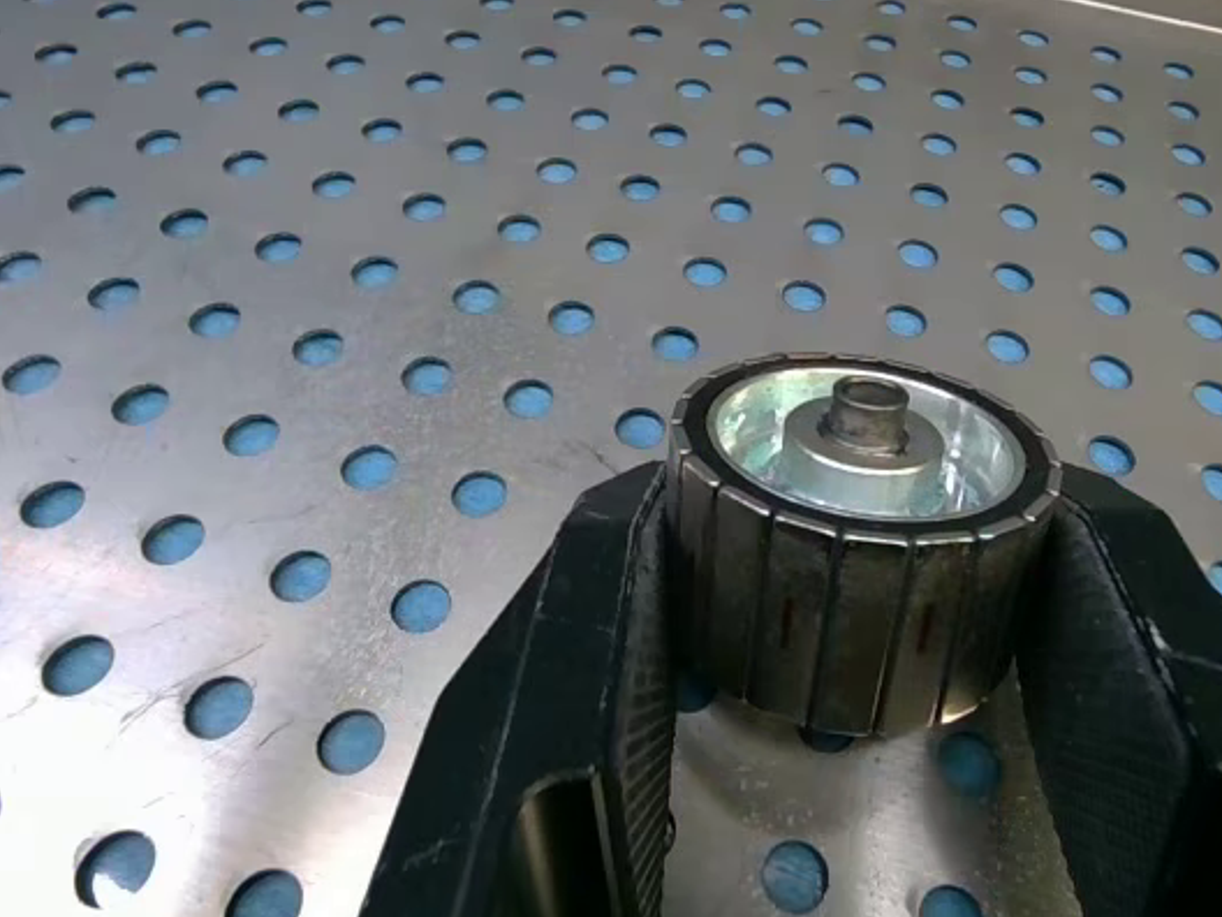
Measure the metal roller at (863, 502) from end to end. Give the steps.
Real size ≈ 4.1 cm
Edge pixels: (855, 733), (869, 361)
Size in the image = √((869 - 855)² + (733 - 361)²) = 372 px
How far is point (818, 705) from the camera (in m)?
0.086
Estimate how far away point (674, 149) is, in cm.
17.3
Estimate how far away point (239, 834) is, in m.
0.092
